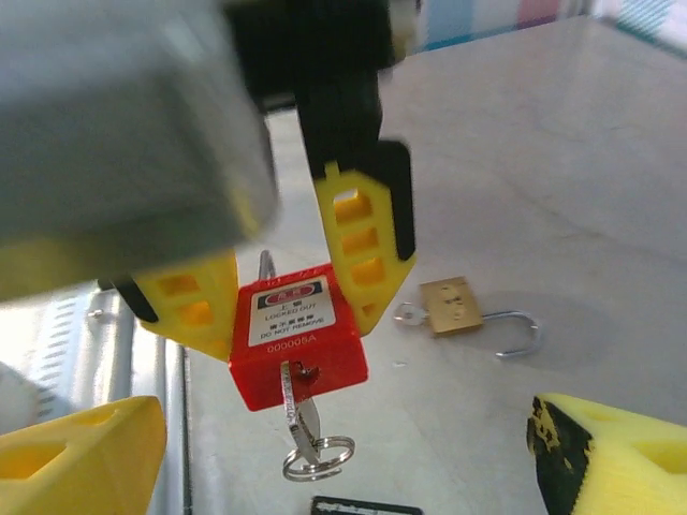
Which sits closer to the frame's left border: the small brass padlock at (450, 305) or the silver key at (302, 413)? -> the silver key
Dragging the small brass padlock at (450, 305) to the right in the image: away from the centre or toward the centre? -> away from the centre
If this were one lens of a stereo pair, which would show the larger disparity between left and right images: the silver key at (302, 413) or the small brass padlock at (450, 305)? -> the silver key
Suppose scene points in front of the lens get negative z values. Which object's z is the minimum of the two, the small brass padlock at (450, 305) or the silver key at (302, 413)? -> the small brass padlock
